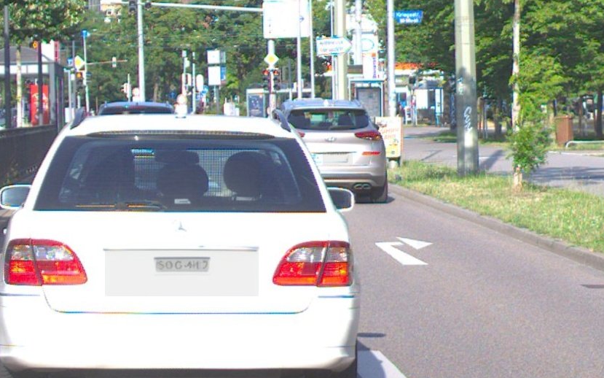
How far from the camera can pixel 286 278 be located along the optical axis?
11.2 m

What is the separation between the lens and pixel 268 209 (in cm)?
1136

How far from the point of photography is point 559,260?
81.6 ft

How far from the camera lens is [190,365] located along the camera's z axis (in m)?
11.2

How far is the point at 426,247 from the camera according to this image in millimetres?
26816

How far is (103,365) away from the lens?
11163mm

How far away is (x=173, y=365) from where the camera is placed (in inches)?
440

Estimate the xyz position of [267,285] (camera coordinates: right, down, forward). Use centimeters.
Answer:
(-15, 43, 1124)

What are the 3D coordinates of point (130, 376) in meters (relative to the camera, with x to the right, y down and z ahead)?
(-0.76, 0.82, 11.16)

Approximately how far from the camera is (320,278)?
11321 millimetres

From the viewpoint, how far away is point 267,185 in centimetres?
1136
